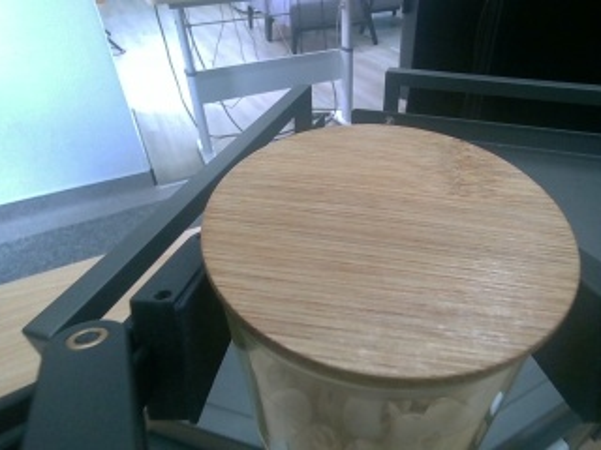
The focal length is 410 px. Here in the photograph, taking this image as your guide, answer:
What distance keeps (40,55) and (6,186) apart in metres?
0.521

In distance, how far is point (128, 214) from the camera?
65.27 inches

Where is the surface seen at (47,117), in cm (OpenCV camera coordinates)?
(-95.2, -40.9, 163.2)

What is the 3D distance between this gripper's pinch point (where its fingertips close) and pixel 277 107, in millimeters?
173

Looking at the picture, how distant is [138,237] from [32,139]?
178.6 cm

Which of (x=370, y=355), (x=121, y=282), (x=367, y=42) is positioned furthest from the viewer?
(x=367, y=42)

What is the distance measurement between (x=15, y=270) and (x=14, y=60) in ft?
2.387

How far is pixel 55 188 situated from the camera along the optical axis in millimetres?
1759

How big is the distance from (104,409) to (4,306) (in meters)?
0.396

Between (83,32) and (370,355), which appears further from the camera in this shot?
(83,32)

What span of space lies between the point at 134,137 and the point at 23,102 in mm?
393

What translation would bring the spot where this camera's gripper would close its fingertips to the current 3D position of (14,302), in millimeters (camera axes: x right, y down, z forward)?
(-268, 60, 265)

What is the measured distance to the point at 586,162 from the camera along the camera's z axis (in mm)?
281

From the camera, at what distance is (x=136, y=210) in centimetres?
167.3

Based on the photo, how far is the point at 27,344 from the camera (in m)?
0.338

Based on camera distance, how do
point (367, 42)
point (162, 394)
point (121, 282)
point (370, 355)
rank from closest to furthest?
point (370, 355)
point (162, 394)
point (121, 282)
point (367, 42)

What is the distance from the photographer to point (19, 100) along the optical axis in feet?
5.130

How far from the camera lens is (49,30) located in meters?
1.516

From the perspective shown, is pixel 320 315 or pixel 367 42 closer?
pixel 320 315

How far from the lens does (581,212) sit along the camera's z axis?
0.781ft

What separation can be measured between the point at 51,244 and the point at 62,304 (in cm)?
160.8

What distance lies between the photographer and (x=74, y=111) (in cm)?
166.6

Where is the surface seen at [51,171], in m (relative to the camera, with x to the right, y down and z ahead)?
(-0.988, -0.214, 1.718)

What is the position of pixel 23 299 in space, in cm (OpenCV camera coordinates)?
(-24.3, 6.6, 38.1)

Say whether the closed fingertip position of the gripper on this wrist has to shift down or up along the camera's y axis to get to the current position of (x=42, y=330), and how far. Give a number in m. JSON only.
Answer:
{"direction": "down", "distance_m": 0.024}

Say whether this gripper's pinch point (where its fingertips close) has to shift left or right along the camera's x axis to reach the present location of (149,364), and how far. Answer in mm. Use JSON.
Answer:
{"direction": "left", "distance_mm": 46}

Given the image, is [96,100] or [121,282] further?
[96,100]
